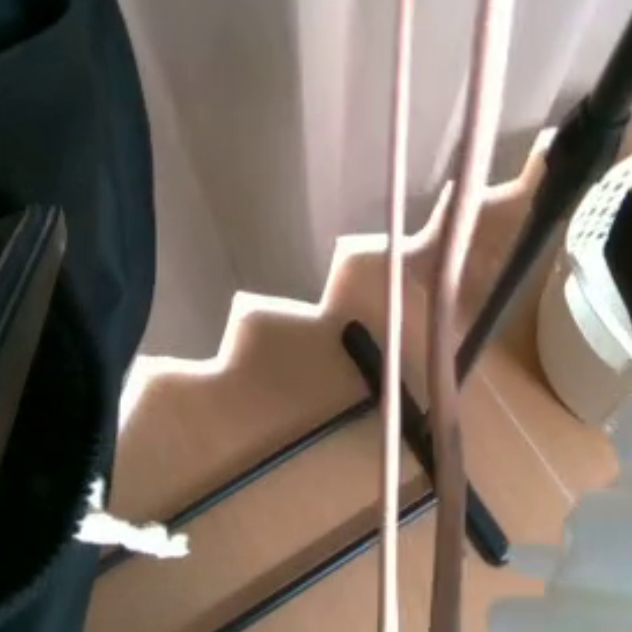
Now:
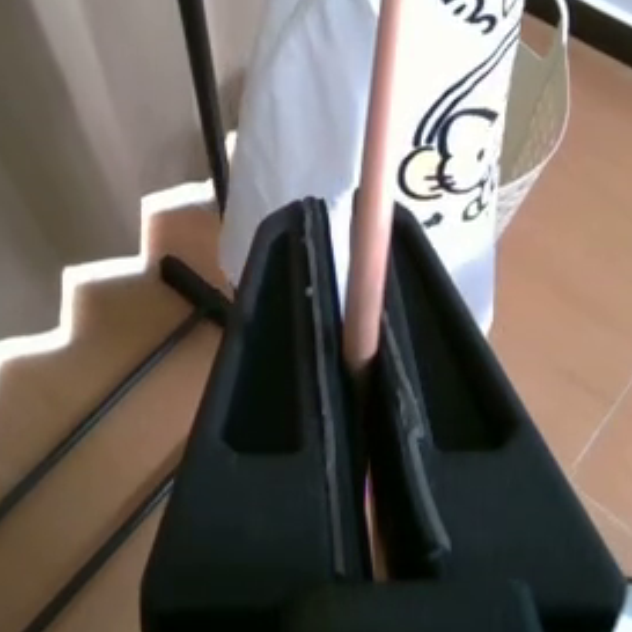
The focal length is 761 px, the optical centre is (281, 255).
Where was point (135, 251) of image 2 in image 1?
[316, 297]
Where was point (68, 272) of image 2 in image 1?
[240, 297]
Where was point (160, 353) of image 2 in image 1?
[322, 423]
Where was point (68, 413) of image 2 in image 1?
[212, 455]
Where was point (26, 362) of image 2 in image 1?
[183, 385]
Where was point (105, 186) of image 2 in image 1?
[315, 243]
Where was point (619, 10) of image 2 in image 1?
out of view
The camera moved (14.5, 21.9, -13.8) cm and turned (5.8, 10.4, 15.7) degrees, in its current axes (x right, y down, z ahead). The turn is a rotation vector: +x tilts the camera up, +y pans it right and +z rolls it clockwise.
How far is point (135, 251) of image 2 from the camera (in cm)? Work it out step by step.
In image 1: (316, 297)
Lens distortion: small
Corrected for the turn = (316, 297) rotated by (-5.8, -10.4, -15.7) degrees = (199, 383)
Shift in y = 383 - 251 = 132 px
Pixels from centre = 383 - 255 = 128 px
Depth = (focal length · move down - pixels from centre · move ahead) / shift = (761 · 21.9 - 128 · (-13.8)) / 132 = (16665.9 - (-1766.4)) / 132 = 18432.3 / 132 = 139.6 cm
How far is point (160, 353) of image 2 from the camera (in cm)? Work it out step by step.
In image 1: (322, 423)
Lens distortion: small
Corrected for the turn = (322, 423) rotated by (-5.8, -10.4, -15.7) degrees = (240, 506)
Shift in y = 506 - 353 = 153 px
Pixels from centre = 506 - 255 = 251 px
Depth = (focal length · move down - pixels from centre · move ahead) / shift = (761 · 21.9 - 251 · (-13.8)) / 153 = (16665.9 - (-3463.8)) / 153 = 20129.7 / 153 = 131.6 cm
